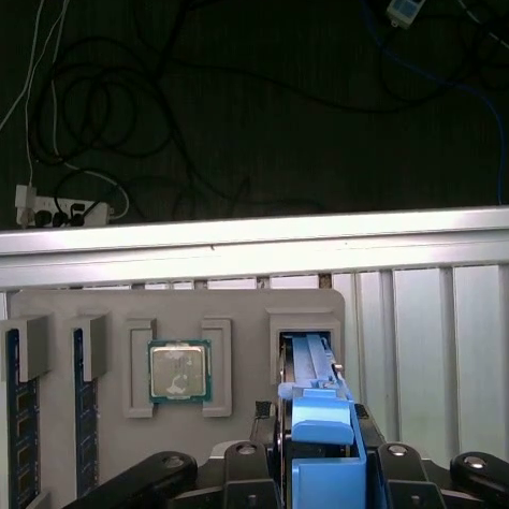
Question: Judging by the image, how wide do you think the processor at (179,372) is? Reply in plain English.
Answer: Approximately 3.6 centimetres.

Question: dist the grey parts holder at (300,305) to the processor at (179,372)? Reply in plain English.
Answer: Straight line: 8.3 centimetres.

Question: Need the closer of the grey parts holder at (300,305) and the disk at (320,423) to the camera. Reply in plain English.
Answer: The disk is nearer the lens.

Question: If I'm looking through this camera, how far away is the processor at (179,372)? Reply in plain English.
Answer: Estimated at 25.3 centimetres.

